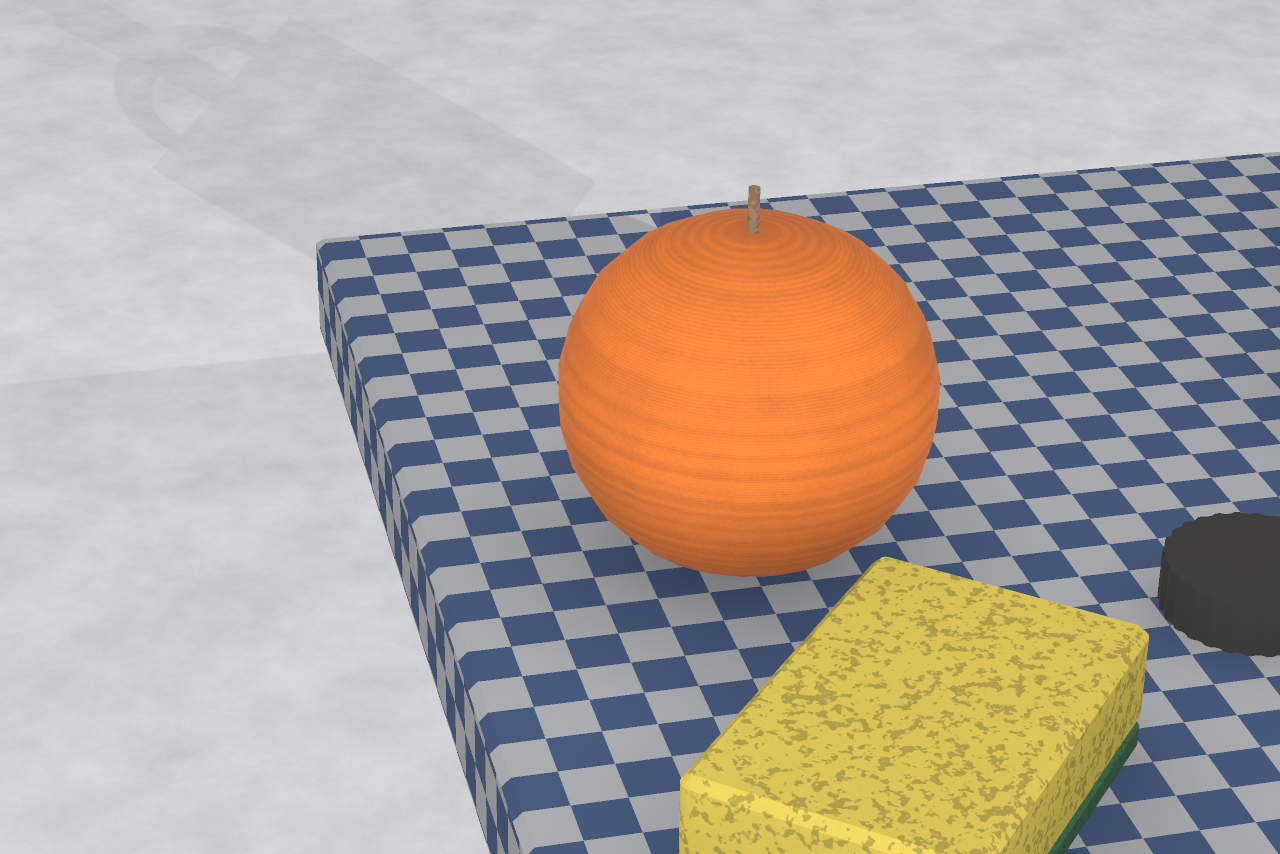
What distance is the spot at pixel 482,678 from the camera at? 59.6 cm
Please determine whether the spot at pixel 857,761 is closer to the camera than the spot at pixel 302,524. yes
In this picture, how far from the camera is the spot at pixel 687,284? 59.6 cm
